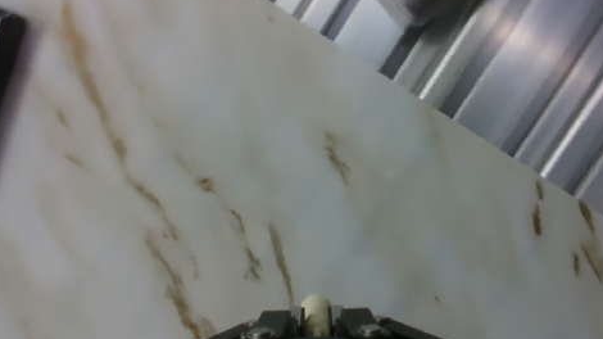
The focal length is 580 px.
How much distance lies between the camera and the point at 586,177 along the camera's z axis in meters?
0.319

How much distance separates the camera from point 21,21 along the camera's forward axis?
336 mm

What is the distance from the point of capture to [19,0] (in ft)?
1.116

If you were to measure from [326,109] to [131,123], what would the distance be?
0.370ft

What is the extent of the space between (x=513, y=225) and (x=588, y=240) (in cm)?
4.2

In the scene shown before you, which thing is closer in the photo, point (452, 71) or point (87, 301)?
point (452, 71)

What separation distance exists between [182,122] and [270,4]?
0.084 m

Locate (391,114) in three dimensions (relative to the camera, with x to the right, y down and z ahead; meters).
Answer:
(0.051, -0.031, 0.325)

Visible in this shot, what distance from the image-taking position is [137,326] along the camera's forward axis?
1.125 feet

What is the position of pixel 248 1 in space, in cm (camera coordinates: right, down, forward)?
(-3.0, -9.5, 32.9)

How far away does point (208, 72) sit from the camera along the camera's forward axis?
0.333m

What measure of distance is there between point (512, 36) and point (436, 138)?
0.070 meters

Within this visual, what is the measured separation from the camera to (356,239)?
1.081 feet

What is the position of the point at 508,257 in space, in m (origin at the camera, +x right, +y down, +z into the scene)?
(0.116, 0.049, 0.323)

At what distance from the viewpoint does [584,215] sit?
31.8 cm

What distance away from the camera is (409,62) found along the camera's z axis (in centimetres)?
32.5

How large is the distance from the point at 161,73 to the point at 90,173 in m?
0.071

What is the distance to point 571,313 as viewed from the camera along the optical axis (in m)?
0.321

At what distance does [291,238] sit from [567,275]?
156 mm
